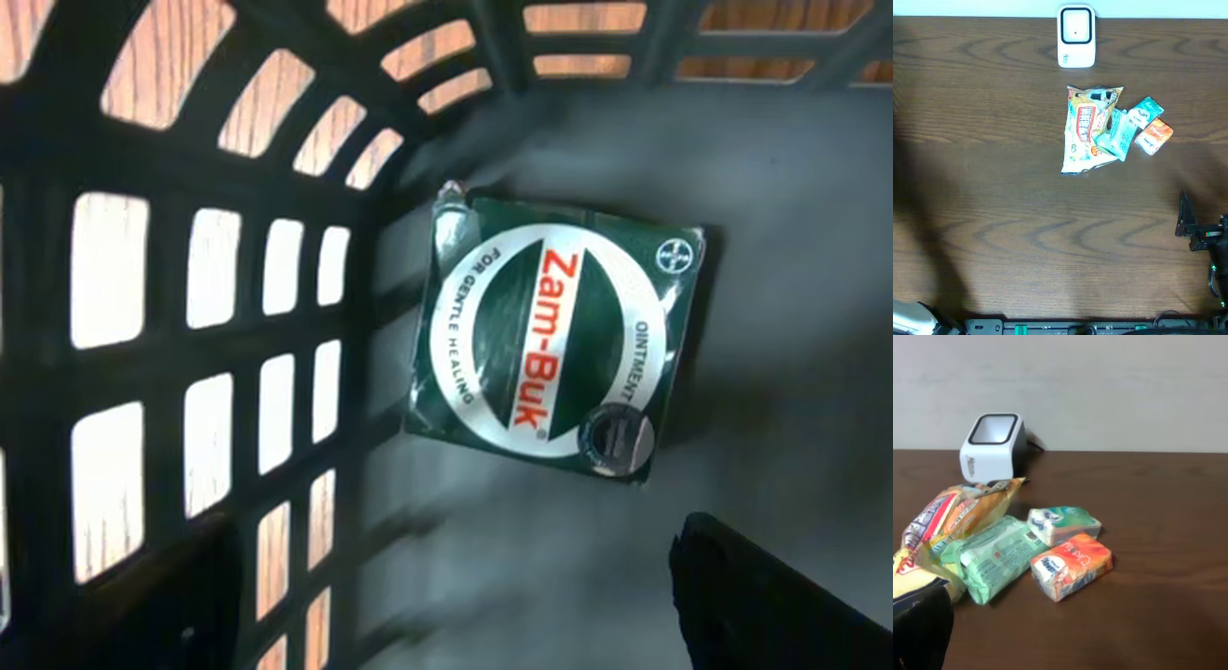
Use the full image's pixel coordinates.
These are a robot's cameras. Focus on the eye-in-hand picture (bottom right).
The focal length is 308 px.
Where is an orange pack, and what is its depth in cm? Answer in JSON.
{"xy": [1073, 565], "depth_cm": 29.9}
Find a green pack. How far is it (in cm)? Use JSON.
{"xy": [995, 556], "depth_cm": 30.7}
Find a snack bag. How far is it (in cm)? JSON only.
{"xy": [934, 535], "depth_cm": 30.9}
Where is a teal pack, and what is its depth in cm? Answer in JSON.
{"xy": [1063, 522], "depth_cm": 33.9}
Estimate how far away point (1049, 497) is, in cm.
46.7
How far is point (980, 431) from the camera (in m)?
0.52
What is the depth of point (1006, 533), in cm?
33.6
